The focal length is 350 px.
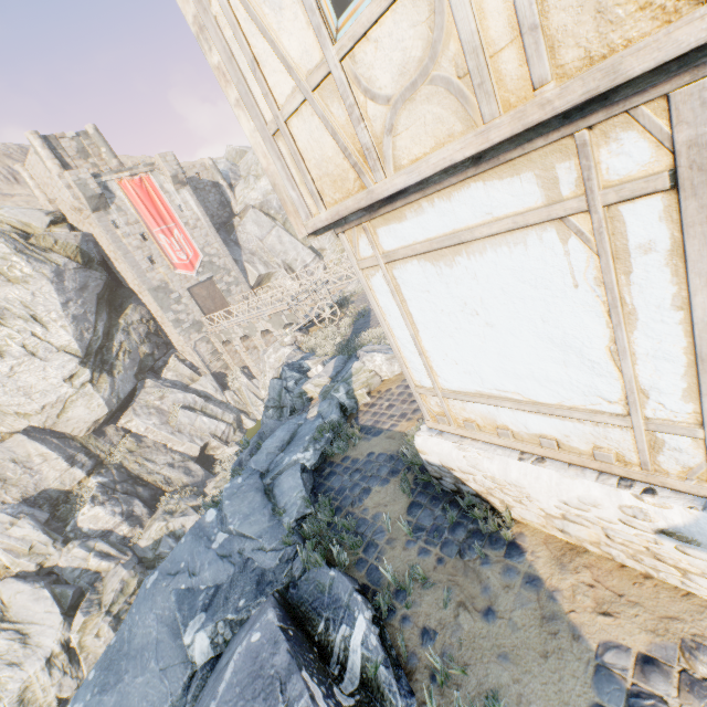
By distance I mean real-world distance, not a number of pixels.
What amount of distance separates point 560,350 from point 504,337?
48cm

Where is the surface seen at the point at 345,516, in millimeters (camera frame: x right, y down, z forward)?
(-132, 2595, 5629)

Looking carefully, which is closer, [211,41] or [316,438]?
[211,41]

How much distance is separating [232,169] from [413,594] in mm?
46406

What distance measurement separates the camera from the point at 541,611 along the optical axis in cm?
344

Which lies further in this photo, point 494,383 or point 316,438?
point 316,438

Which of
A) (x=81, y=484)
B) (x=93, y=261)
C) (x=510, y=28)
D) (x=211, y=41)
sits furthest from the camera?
(x=93, y=261)

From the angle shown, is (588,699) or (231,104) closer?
(588,699)

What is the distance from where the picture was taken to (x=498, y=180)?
250 cm

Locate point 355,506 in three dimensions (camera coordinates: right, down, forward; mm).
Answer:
(27, 2475, 5719)

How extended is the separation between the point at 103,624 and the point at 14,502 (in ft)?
34.1

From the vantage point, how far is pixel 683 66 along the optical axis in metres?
1.59

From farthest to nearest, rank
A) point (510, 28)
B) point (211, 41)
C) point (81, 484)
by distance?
point (81, 484) > point (211, 41) > point (510, 28)

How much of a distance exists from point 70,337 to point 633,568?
30471 millimetres

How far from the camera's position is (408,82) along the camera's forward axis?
235cm

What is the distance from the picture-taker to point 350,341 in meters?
11.6

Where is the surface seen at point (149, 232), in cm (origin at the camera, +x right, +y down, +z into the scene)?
(-1704, -1012, 2956)

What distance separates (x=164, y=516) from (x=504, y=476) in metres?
23.7

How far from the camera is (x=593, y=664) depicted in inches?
117

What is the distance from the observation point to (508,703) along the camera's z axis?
300cm

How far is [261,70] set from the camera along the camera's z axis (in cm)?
315

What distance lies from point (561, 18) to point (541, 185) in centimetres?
85

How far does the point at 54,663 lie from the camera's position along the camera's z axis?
1591cm
